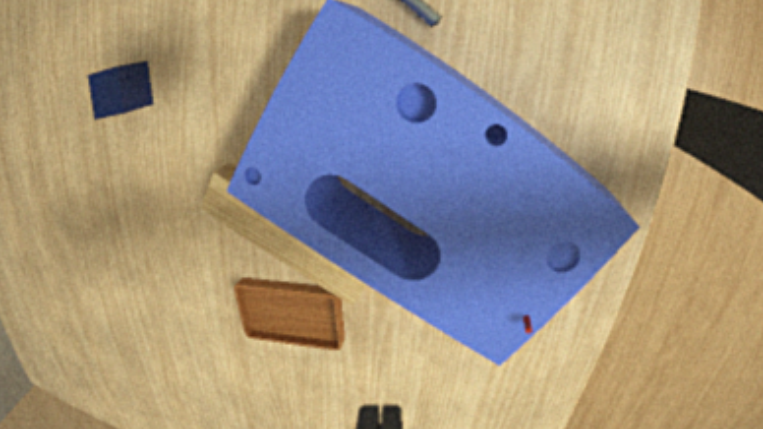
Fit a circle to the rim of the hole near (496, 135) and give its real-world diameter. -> 12 millimeters
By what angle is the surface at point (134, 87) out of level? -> 90 deg
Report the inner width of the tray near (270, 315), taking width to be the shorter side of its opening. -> 53 millimeters
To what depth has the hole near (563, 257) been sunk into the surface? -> 5 millimeters
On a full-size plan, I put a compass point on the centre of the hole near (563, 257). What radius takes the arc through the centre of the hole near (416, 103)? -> 119 millimeters
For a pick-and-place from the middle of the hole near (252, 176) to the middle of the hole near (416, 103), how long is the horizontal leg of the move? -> 105 millimeters
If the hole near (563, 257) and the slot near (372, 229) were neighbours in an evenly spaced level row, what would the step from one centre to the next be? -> 111 millimeters
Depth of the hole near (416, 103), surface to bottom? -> 12 millimeters
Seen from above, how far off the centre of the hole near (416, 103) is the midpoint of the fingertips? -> 64 millimeters
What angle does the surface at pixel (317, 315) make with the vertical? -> 90 deg
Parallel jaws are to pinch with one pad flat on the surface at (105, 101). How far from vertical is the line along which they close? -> 0 deg
